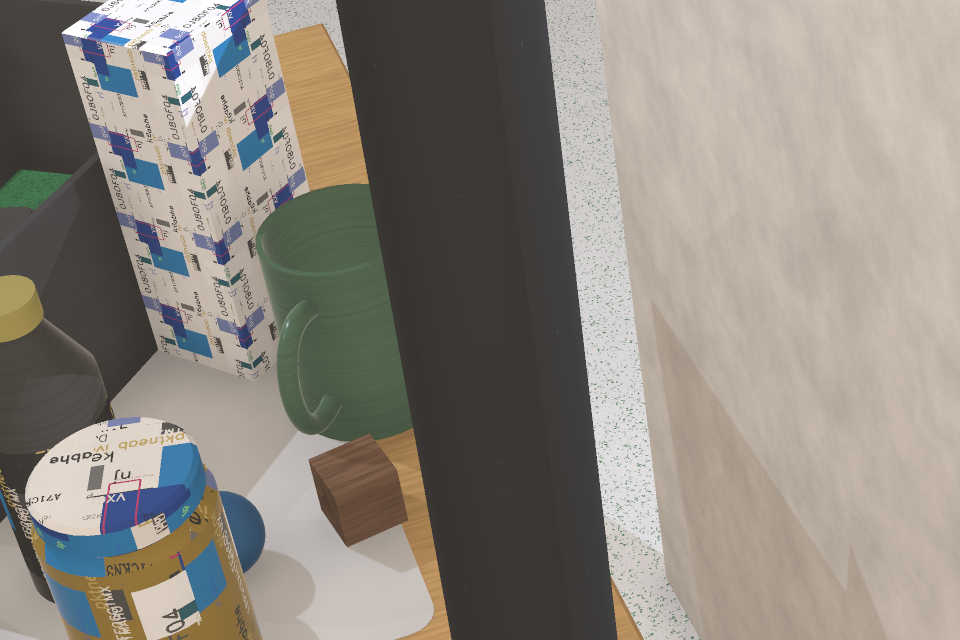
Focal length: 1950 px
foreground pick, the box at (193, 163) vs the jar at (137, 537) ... the jar
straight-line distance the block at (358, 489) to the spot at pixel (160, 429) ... 0.146 m
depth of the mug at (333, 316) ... 0.899 m
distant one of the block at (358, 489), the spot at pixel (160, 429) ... the block at (358, 489)
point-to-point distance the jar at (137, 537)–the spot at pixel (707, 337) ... 0.693 m
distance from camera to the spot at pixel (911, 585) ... 1.070 m
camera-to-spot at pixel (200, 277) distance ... 0.968 m
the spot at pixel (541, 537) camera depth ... 0.449 m
